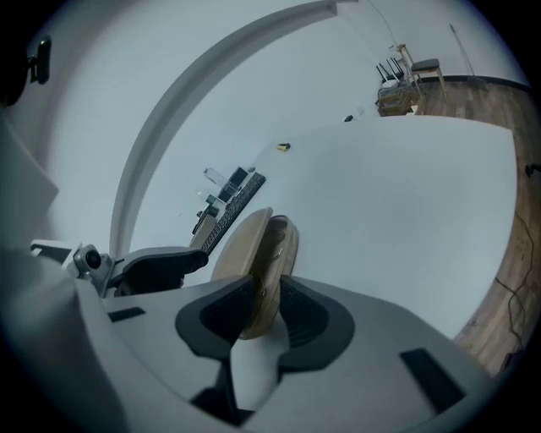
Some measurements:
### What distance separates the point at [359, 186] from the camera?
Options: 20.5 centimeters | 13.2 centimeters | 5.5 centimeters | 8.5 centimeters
13.2 centimeters

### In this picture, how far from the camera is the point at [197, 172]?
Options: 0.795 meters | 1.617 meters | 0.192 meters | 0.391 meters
0.795 meters

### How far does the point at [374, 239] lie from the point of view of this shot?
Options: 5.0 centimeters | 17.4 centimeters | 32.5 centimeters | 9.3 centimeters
9.3 centimeters

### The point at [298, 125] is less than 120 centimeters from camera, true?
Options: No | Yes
Yes

